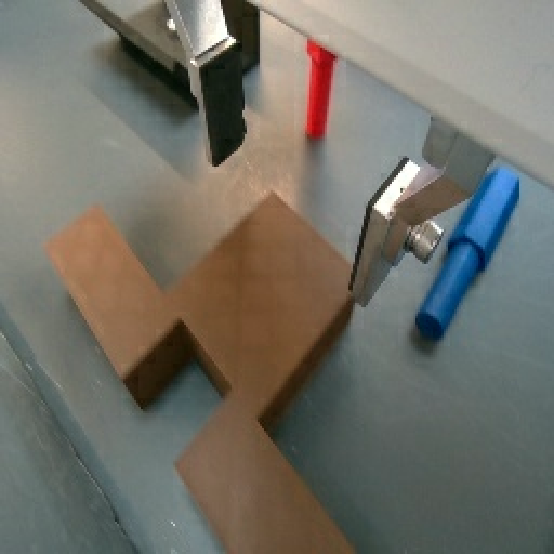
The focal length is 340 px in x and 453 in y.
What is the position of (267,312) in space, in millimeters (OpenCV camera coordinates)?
(-2, 12, 148)

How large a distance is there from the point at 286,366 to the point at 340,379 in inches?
1.65

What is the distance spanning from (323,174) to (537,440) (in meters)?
0.158

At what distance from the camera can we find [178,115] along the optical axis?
25.5 cm

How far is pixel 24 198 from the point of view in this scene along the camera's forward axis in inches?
8.57

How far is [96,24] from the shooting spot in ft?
1.027

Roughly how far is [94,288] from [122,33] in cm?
16.6

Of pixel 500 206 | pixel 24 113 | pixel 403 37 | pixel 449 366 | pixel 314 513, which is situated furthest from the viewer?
pixel 24 113

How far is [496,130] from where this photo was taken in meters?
0.060

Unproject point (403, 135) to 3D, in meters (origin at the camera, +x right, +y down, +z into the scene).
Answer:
(0.098, -0.078, 0.247)

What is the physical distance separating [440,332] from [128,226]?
182 millimetres

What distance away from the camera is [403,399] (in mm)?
163

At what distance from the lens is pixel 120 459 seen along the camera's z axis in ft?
0.491

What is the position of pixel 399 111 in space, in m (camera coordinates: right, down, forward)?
(0.099, -0.096, 0.260)

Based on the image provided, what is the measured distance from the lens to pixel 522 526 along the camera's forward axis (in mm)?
140

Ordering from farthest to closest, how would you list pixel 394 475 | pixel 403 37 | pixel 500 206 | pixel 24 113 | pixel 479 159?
pixel 24 113 > pixel 500 206 > pixel 394 475 > pixel 479 159 > pixel 403 37

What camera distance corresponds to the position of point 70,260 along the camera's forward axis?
159 mm

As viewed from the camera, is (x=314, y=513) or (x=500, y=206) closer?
(x=314, y=513)

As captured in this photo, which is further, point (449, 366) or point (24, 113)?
point (24, 113)

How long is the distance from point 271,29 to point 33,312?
262mm

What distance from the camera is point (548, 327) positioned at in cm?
18.0

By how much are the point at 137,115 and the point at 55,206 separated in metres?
0.080

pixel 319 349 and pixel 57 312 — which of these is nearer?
pixel 319 349
